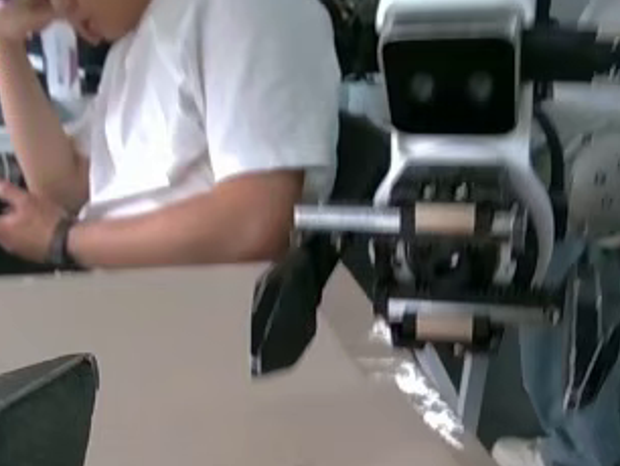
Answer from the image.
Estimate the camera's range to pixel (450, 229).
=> around 0.243 m
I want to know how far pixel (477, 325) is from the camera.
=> around 0.249 m
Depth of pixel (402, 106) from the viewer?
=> around 0.256 m
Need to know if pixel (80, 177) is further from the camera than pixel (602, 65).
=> yep
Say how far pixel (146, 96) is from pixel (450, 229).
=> around 0.779 m
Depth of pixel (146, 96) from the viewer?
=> around 0.968 m
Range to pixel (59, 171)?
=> around 1.053 m
